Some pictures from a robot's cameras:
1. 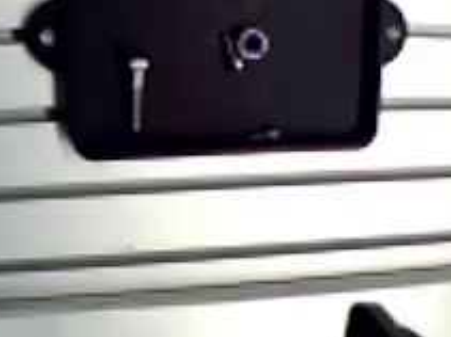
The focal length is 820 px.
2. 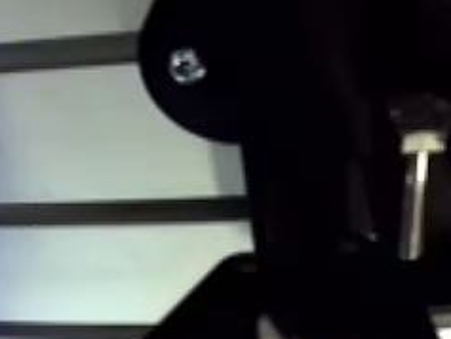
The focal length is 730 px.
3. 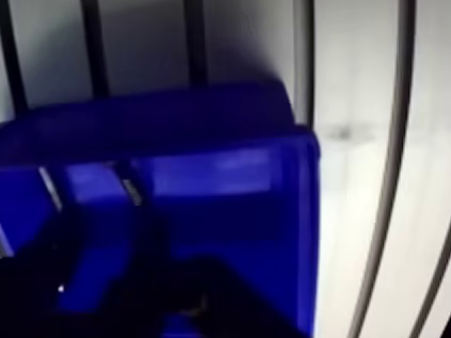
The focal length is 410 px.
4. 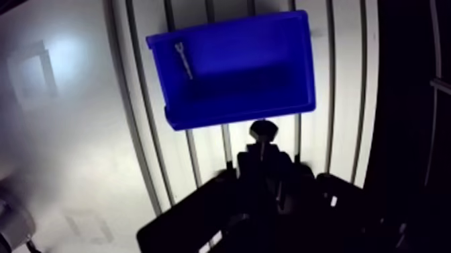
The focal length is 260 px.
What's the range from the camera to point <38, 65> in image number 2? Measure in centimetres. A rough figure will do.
That's 18 centimetres.

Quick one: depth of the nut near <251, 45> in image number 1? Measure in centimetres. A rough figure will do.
About 50 centimetres.

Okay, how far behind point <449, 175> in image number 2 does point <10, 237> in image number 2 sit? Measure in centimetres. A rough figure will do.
My estimate is 3 centimetres.

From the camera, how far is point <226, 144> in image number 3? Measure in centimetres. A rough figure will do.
Its depth is about 12 centimetres.

